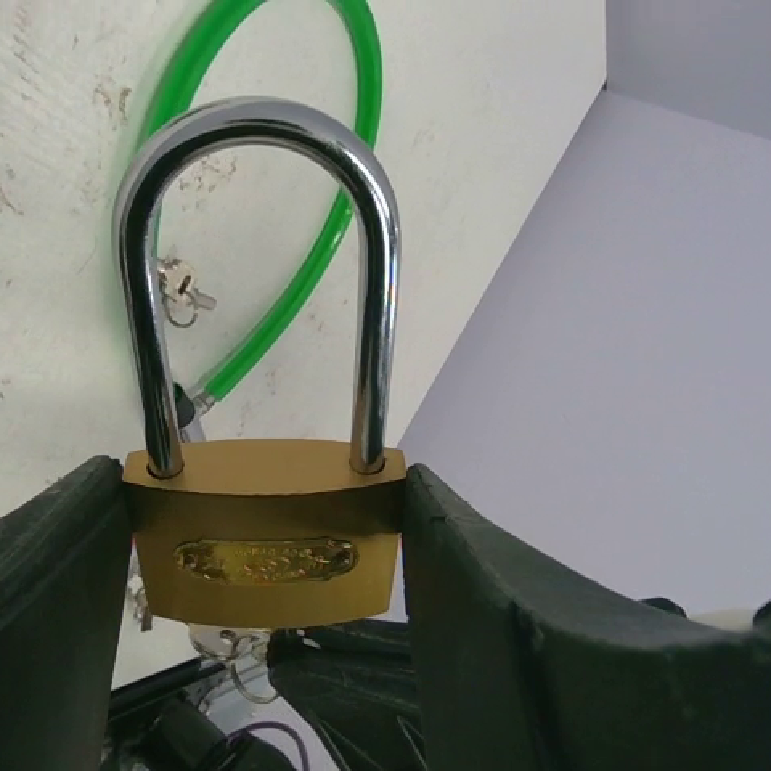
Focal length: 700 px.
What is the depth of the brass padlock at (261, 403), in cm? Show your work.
True span ≈ 9.9 cm
Opposite edges: (253, 99), (267, 627)
Span in pixels = √((267 - 253)² + (627 - 99)²) = 528 px
Distance from the camera = focal length · true span / span in pixels = 700 · 9.9 / 528 = 13.1 cm
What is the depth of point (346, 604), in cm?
14.0
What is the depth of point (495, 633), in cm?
7.2
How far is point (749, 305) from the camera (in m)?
0.730
